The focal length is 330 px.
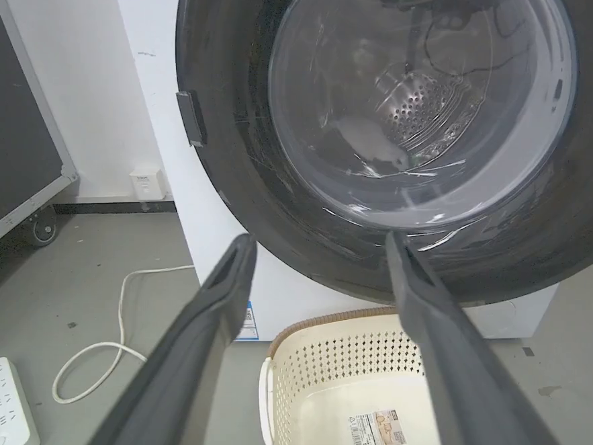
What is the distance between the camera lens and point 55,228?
43.91 inches

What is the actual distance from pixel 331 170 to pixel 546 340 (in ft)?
1.866

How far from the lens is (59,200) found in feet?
3.949

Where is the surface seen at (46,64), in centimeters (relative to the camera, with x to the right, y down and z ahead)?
(-70.1, -44.3, 94.3)

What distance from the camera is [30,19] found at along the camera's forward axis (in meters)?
0.882

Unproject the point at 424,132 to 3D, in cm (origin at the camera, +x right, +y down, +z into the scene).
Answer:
(17.3, -12.2, 43.4)

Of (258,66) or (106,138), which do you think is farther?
(106,138)

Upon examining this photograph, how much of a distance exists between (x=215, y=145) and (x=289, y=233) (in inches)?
5.91

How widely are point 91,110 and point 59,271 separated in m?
0.478

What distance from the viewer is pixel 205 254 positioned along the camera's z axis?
0.534 m

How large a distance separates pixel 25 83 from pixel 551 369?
144.0 centimetres

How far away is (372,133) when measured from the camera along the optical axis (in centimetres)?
44.4

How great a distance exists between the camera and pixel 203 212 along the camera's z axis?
49.0 cm

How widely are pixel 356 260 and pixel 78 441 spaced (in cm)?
55.5

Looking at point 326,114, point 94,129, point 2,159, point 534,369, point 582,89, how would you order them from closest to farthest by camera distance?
point 582,89
point 326,114
point 534,369
point 2,159
point 94,129

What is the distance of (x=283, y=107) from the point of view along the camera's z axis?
415mm

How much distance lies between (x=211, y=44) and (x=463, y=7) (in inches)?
10.91

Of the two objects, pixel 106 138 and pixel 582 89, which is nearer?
pixel 582 89

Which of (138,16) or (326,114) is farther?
(326,114)

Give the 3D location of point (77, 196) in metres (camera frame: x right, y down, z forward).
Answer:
(-0.762, -0.090, 1.193)

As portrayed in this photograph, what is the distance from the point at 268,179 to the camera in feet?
1.416

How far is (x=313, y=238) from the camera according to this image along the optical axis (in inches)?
18.11

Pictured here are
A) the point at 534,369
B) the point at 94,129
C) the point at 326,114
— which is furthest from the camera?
the point at 94,129
